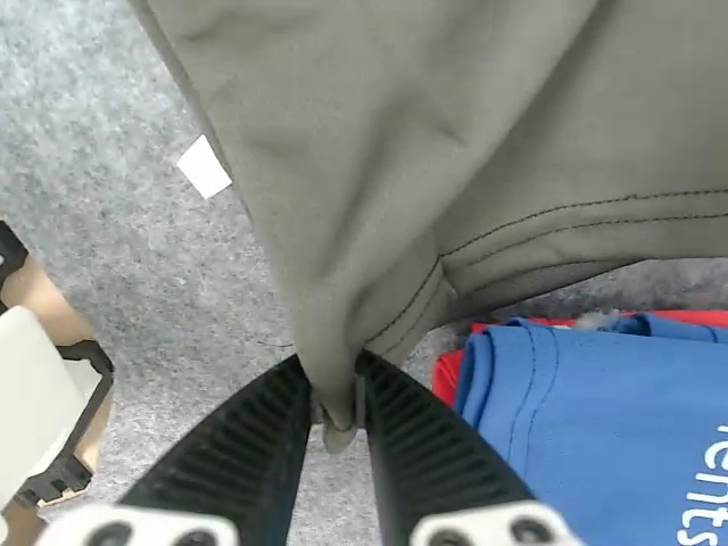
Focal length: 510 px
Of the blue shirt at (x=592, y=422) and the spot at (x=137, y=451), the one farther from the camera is the spot at (x=137, y=451).
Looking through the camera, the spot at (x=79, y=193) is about 17.2 centimetres away.
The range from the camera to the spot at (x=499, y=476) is 8.7 centimetres.
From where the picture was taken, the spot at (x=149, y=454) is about 21.8 centimetres away.
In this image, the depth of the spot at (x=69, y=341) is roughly 19.6 centimetres.
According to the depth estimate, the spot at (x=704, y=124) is 14.7 centimetres from the camera.
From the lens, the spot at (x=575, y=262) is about 16.3 centimetres away.
